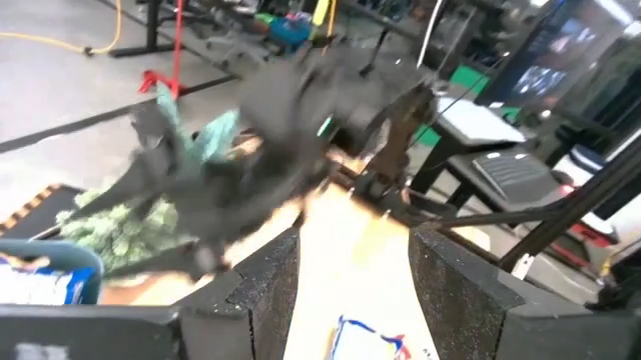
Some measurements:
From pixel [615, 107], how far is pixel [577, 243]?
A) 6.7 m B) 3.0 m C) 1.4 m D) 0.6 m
C
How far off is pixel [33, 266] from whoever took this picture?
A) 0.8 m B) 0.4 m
B
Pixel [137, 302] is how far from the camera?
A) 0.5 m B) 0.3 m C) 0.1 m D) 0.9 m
A
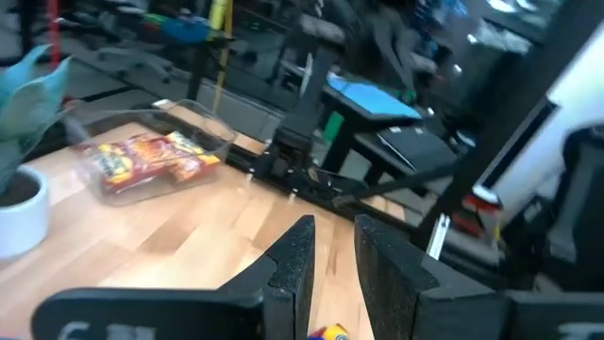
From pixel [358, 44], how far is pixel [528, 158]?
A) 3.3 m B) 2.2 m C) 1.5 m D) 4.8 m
A
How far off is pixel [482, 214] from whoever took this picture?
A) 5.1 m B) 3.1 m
B
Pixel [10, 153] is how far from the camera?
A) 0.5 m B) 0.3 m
B
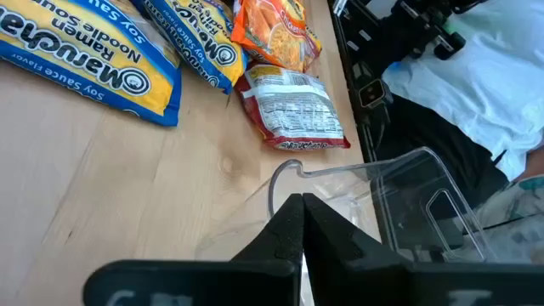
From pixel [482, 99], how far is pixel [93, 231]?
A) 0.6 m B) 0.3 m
A
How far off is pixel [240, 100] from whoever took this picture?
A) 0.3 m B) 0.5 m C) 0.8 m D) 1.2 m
A
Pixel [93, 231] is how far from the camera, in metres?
0.2 m.
